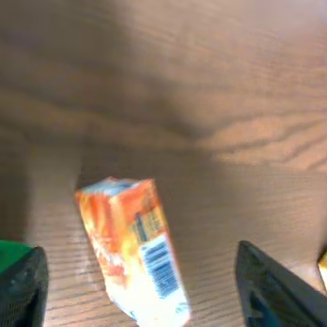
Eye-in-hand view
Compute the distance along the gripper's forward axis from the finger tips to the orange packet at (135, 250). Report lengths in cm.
Approximately 3.3cm.
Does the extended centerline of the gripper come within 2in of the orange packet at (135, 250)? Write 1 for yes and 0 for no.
1
